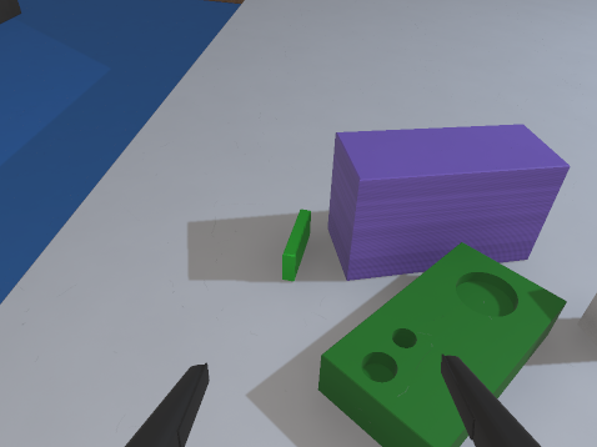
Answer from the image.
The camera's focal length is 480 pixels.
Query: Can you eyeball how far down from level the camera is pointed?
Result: about 38°
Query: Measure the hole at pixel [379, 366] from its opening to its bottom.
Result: about 11 millimetres
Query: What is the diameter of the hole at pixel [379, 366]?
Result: about 19 millimetres
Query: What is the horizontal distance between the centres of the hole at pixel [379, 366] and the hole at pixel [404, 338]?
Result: about 25 millimetres
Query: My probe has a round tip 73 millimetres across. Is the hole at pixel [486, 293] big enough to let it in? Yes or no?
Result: no
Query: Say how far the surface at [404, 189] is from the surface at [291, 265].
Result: about 92 millimetres
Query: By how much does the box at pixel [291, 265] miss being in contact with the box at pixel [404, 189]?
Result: about 16 millimetres
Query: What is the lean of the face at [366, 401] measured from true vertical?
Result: about 1°
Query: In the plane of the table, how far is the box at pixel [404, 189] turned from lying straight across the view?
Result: about 10°
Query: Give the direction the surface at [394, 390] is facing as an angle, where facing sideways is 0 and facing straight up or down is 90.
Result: about 90°
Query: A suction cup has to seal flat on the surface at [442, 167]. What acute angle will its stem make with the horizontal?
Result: about 88°
